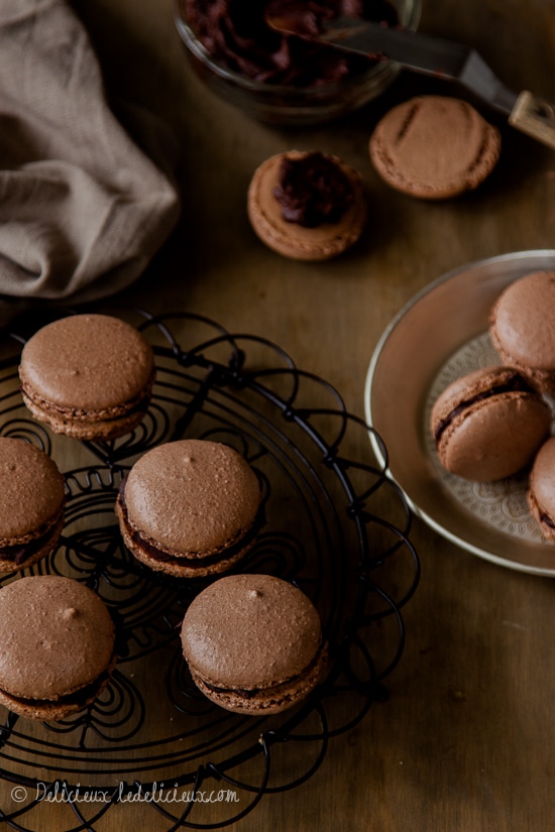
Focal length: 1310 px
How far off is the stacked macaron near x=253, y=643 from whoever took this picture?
395 mm
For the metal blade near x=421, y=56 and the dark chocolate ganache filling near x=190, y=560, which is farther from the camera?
the metal blade
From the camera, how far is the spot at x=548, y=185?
519 mm
